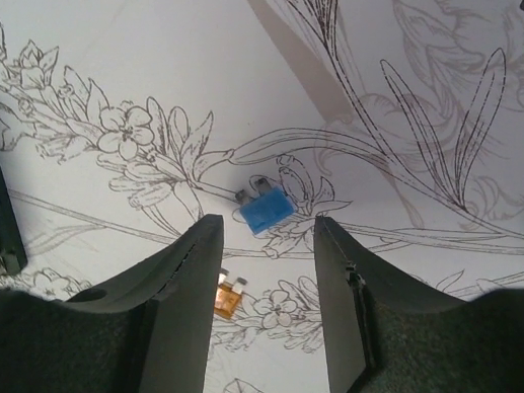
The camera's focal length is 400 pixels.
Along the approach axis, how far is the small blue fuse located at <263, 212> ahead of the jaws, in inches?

Around 0.3 in.

